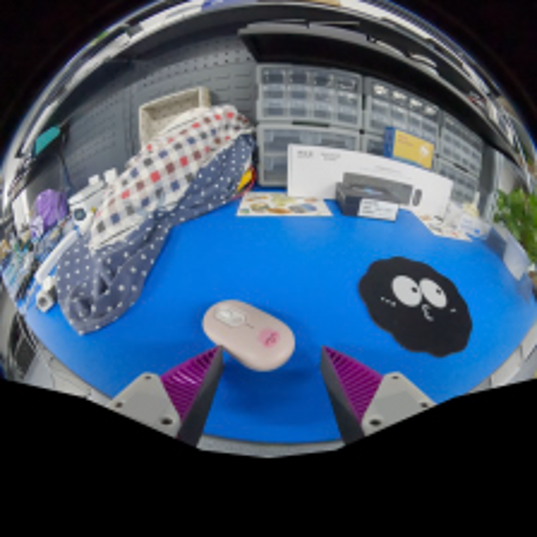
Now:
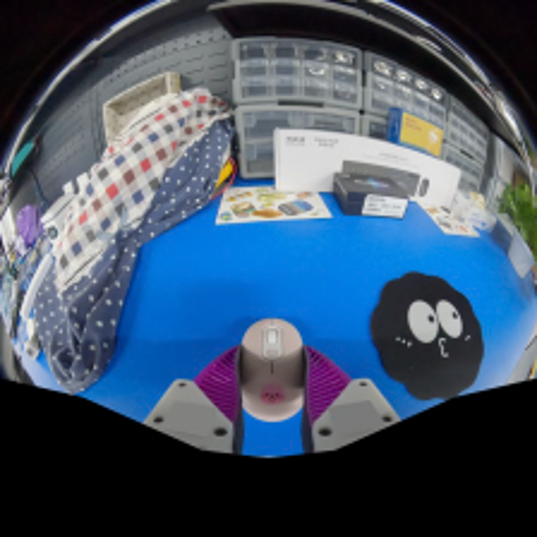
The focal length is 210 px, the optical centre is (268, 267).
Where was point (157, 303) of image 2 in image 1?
[184, 263]
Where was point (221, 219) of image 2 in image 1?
[241, 212]
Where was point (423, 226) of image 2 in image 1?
[413, 228]
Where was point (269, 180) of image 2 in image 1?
[282, 189]
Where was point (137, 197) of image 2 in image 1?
[174, 186]
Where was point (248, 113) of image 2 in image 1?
[267, 130]
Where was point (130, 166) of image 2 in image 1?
[172, 160]
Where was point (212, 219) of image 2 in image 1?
[233, 212]
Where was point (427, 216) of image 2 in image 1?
[419, 222]
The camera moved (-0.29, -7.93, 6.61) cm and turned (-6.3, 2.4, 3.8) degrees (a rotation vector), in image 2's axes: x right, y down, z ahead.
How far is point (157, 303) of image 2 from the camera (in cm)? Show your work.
Match in image 1: (184, 263)
Lens distortion: too large to triangulate
Estimated depth ≈ 24.7 cm
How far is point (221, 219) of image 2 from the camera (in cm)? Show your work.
Match in image 1: (241, 212)
Lens distortion: small
Without the rotation = (241, 212) rotated by (6.3, -2.4, -3.8) degrees = (226, 188)
Parallax in y = 188 - 219 = -31 px
Pixels from centre = 188 - 267 = -79 px
Depth = (focal length * move down - pixels from centre * move ahead) / parallax = (210 * (-7.93) - (-79) * 6.61) / (-31) = (-1665.3 - (-522.19)) / (-31) = -1143.11 / (-31) = 36.9 cm
